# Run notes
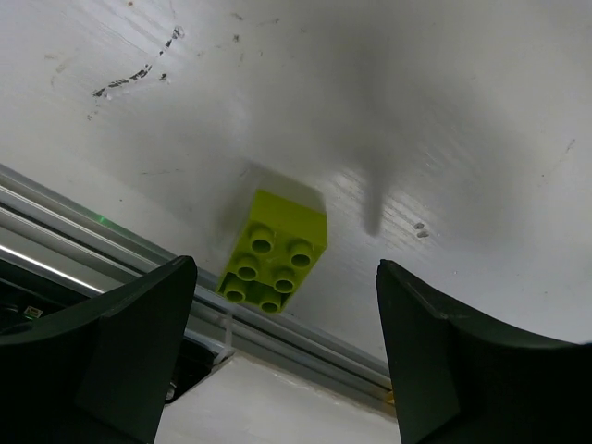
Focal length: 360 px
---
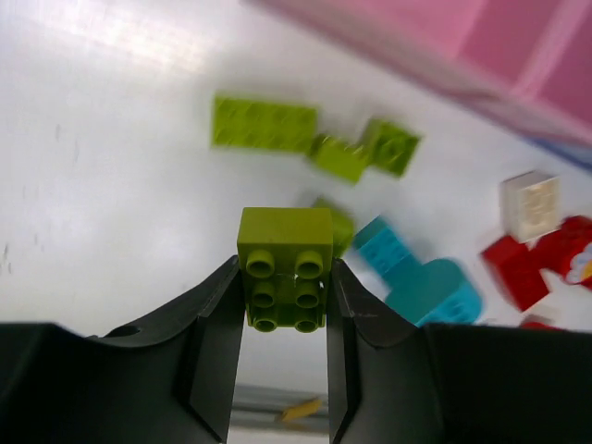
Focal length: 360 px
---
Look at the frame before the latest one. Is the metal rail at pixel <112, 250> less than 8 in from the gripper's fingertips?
Yep
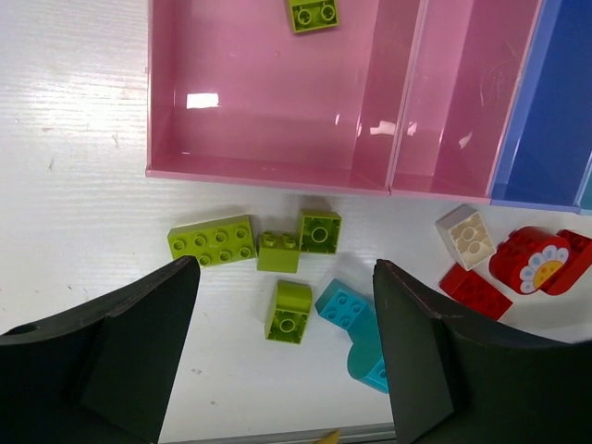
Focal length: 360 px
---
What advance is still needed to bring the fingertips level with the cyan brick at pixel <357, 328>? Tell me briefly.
Roughly 1.9 in.
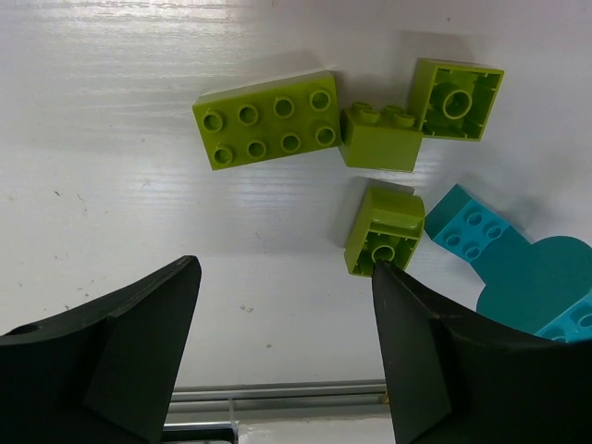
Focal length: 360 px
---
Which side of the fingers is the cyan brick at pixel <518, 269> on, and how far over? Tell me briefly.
About 4.7 in right, I think.
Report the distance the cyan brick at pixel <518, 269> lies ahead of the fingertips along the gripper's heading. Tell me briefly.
That'd be 0.7 in.
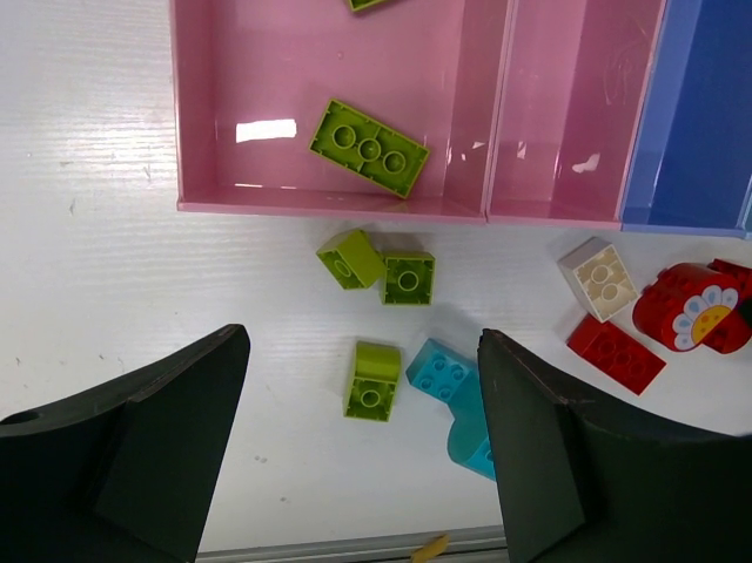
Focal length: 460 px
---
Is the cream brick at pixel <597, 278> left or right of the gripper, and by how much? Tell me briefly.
Maybe 6.0 in right.
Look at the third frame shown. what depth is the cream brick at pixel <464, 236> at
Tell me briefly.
Approximately 12.3 in.
